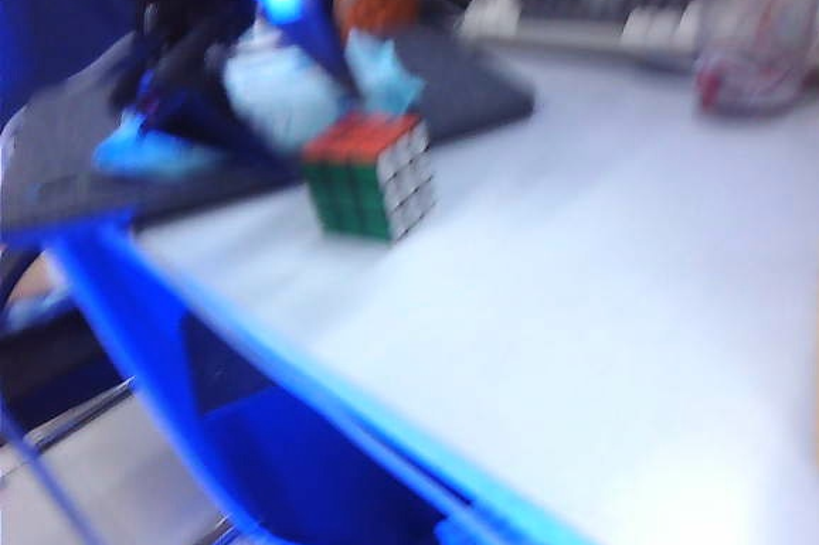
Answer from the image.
the cube real width (millimetres) = 77
distance from camera to the cube (millimetres) = 369
